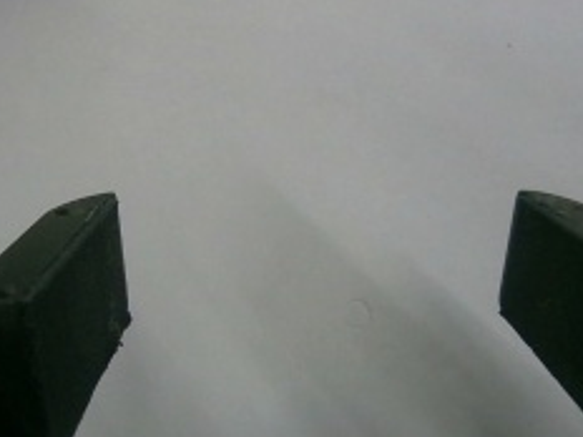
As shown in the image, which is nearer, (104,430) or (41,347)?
(41,347)

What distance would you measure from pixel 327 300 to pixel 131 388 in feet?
0.18

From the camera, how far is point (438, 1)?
17.5 centimetres

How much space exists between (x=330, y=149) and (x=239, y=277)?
4.5 cm

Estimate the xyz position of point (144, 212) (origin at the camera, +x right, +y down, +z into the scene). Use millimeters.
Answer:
(-43, -2, 159)

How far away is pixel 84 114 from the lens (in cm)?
18.2

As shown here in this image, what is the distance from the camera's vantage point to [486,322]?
0.414 ft

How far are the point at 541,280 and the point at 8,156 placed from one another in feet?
0.55

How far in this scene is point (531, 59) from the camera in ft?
0.52

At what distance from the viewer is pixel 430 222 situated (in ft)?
0.46

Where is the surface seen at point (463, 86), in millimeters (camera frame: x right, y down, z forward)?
(49, -37, 158)

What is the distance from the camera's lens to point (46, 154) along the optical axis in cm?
17.7

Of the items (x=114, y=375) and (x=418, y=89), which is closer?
(x=114, y=375)

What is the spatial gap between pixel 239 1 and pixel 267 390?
13.4 cm

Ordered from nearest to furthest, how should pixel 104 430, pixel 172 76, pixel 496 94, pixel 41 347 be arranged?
1. pixel 41 347
2. pixel 104 430
3. pixel 496 94
4. pixel 172 76

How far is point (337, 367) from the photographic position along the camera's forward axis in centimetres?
12.8

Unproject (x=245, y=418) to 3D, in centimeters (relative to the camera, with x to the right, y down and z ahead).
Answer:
(-1.1, 4.7, 12.6)

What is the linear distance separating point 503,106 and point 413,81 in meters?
0.03

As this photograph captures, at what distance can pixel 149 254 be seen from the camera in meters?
0.15

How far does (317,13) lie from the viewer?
18.2 cm

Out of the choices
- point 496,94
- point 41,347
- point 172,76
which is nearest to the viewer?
point 41,347

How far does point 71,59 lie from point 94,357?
0.14 metres
